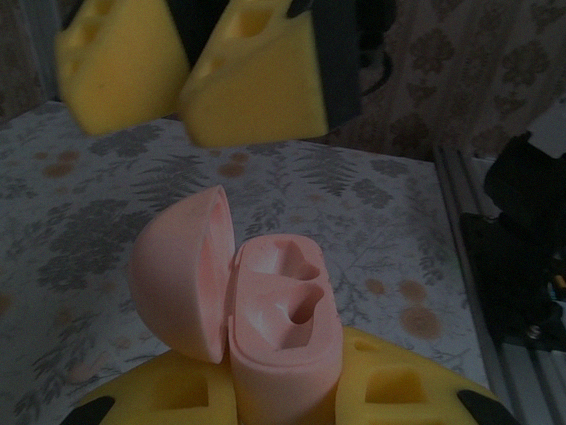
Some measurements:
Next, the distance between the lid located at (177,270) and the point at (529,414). 360 mm
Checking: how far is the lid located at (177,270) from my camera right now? 62 mm
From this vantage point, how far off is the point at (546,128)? 347 mm
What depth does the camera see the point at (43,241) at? 425 mm
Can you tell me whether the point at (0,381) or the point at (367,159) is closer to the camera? the point at (0,381)
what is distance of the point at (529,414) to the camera 314 mm
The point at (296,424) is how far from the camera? 68 mm
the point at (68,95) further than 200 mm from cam nope
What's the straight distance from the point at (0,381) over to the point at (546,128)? 494 mm
